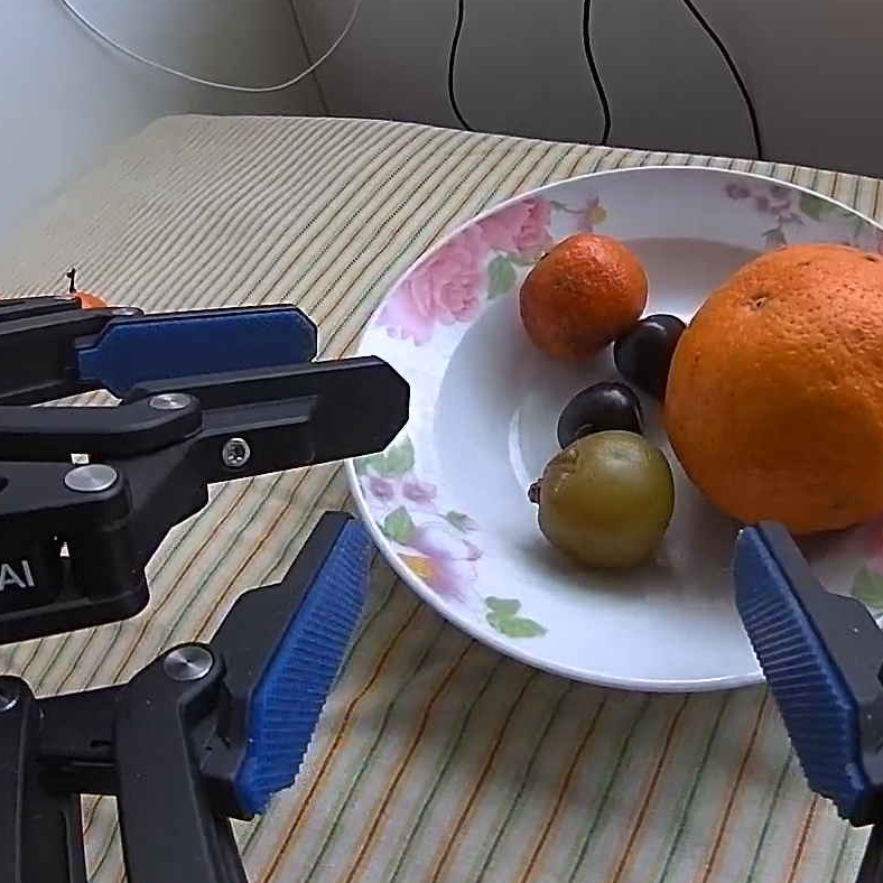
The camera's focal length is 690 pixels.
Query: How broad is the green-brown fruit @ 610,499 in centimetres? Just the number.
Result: 3.1
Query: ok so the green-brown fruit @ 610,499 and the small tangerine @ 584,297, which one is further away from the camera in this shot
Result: small tangerine
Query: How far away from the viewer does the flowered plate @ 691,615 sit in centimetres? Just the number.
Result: 14.4
